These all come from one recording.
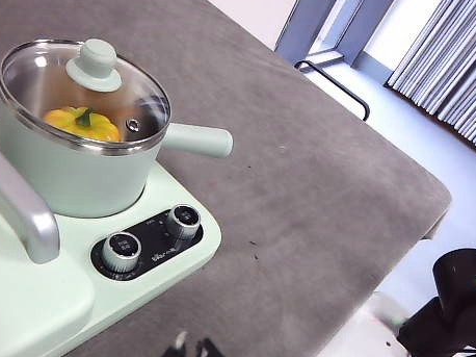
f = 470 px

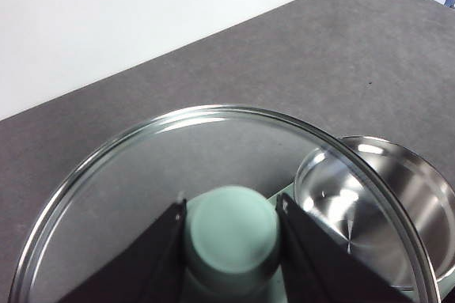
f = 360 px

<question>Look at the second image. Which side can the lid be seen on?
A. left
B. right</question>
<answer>A</answer>
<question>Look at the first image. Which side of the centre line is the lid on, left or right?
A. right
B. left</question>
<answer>B</answer>
